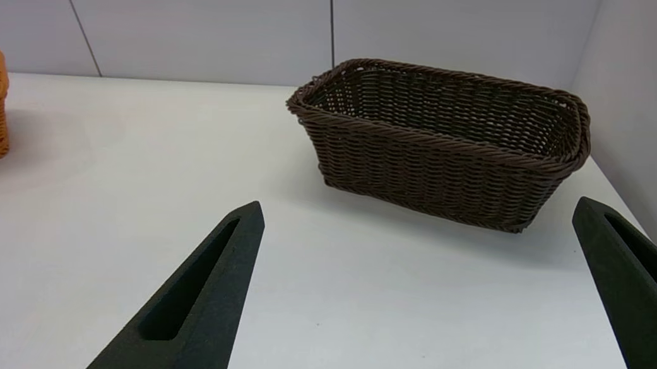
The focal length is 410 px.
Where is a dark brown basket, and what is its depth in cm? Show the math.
Position in the image: (439, 142)
Edge pixels: (290, 112), (577, 169)
Span in pixels = √((577 - 290)² + (169 - 112)²) = 293 px
Real span ≈ 26.2 cm
Depth = focal length · real span / span in pixels = 410 · 26.2 / 293 = 36.7 cm
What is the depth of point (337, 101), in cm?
49.6
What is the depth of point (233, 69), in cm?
69.3
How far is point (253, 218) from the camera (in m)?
0.11
